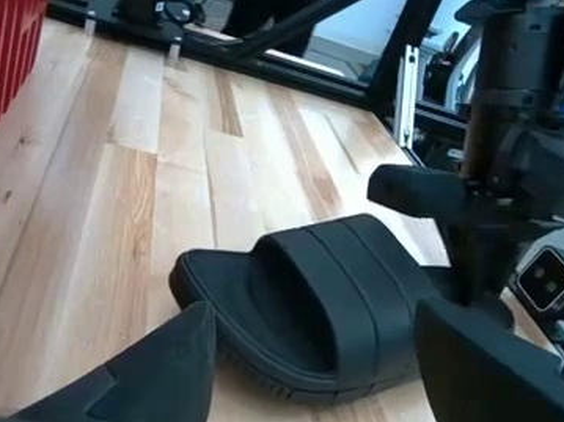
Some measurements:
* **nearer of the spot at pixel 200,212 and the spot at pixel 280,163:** the spot at pixel 200,212
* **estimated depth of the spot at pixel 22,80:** 45.2 cm
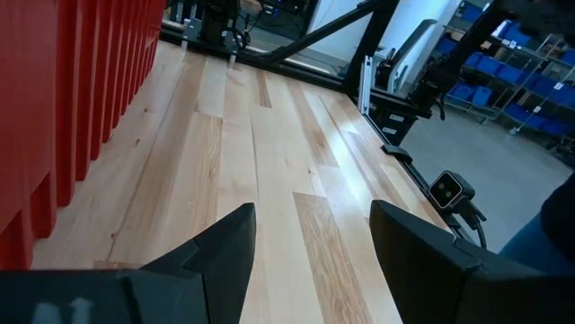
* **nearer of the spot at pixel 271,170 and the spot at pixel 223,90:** the spot at pixel 271,170
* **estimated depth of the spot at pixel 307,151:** 45.5 cm
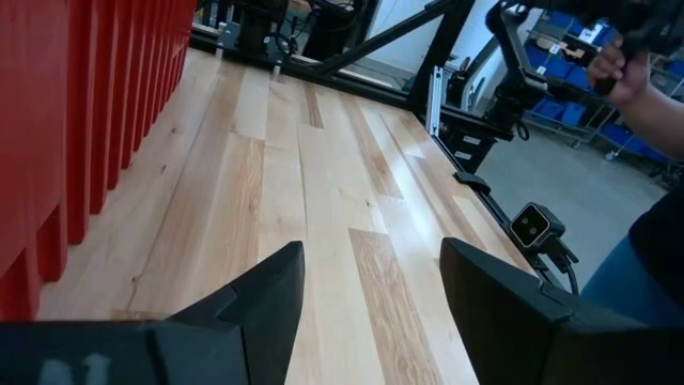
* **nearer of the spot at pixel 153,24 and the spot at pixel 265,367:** the spot at pixel 265,367
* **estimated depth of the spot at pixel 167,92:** 40.9 cm
